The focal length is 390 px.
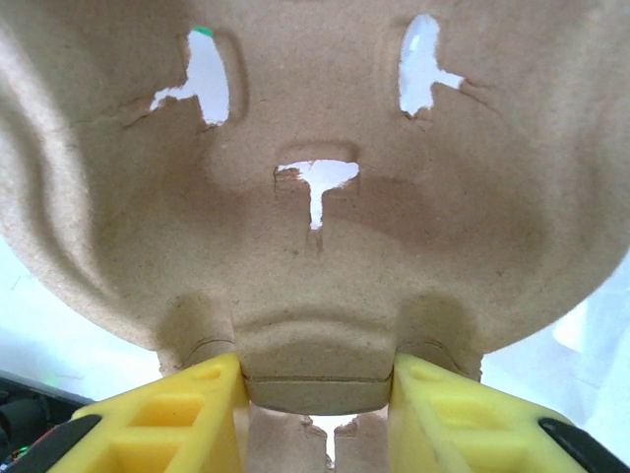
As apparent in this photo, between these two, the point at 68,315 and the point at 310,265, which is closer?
the point at 310,265

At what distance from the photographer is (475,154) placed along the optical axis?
83 millimetres

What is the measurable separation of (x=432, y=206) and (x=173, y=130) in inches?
2.52

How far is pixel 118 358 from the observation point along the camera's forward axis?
523 millimetres

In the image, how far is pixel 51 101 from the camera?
6.4cm

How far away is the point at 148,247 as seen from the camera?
0.086m

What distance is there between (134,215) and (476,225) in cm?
7.6

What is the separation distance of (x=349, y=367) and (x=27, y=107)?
0.077m

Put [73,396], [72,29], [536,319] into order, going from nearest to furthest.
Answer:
1. [72,29]
2. [536,319]
3. [73,396]

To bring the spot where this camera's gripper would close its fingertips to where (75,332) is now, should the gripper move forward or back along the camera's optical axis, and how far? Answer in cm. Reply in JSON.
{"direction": "forward", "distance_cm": 44.9}

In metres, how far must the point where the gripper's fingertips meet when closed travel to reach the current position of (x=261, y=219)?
0.041

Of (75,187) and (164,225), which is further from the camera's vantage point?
(164,225)

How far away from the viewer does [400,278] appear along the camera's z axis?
88mm

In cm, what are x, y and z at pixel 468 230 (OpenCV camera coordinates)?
(3.6, -0.1, 8.9)

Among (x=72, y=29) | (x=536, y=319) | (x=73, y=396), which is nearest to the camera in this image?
(x=72, y=29)

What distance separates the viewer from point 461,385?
0.243ft

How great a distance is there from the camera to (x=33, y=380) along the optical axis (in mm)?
547

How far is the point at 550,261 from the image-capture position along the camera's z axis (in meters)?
0.080

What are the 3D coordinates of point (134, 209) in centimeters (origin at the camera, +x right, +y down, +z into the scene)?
(-3.9, -0.6, 8.4)

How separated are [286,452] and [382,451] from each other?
2.6 centimetres

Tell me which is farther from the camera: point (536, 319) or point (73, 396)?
point (73, 396)

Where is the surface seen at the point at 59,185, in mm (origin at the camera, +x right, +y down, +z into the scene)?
(-46, -9, 69)

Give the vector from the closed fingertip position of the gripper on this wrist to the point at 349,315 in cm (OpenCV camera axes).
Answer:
(0.6, -1.7, -1.1)

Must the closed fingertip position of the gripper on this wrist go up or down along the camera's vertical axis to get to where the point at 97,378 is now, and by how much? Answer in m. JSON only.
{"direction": "down", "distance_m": 0.162}

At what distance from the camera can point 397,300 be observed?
0.086 meters

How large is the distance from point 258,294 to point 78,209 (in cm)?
3.9

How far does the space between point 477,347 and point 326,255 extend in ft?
0.134
